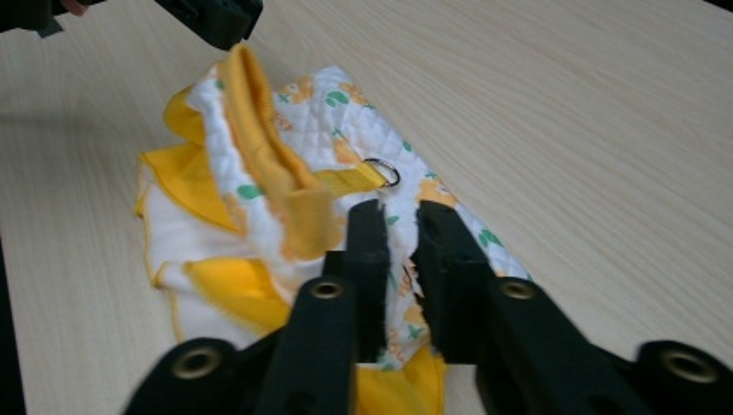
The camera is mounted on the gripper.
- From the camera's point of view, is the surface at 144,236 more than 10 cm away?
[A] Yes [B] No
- [A] Yes
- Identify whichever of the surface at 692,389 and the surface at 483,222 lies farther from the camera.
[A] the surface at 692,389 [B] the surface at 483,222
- [B] the surface at 483,222
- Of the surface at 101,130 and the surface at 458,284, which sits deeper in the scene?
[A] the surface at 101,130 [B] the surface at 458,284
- [A] the surface at 101,130
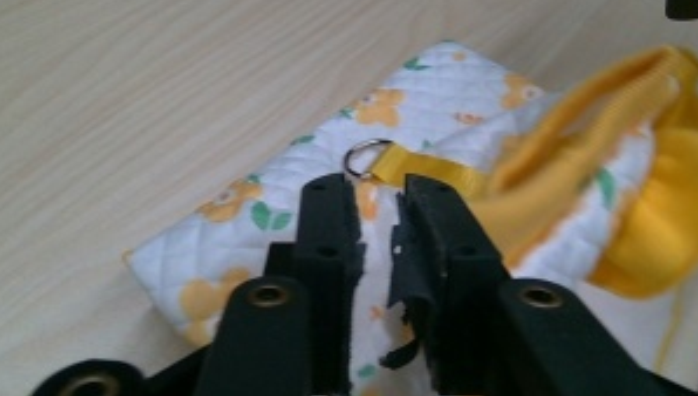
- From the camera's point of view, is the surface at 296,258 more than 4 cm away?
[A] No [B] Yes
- [B] Yes
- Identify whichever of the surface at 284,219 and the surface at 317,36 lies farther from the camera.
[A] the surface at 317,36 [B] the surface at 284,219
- [A] the surface at 317,36
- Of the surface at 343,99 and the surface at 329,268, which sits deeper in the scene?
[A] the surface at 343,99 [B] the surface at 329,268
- [A] the surface at 343,99
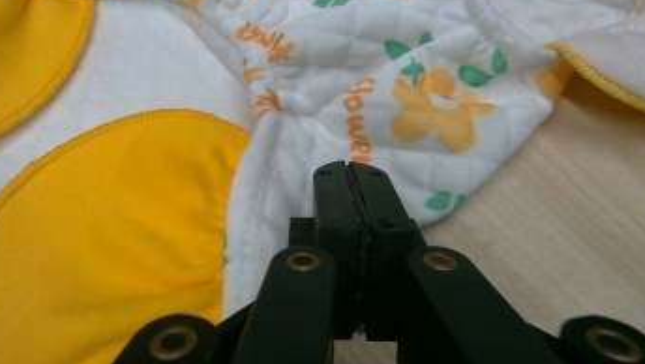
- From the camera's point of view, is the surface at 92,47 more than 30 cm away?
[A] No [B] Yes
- [A] No
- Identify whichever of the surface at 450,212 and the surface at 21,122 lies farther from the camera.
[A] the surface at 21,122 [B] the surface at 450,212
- [A] the surface at 21,122
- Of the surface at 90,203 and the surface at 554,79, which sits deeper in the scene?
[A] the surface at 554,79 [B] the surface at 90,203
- [A] the surface at 554,79
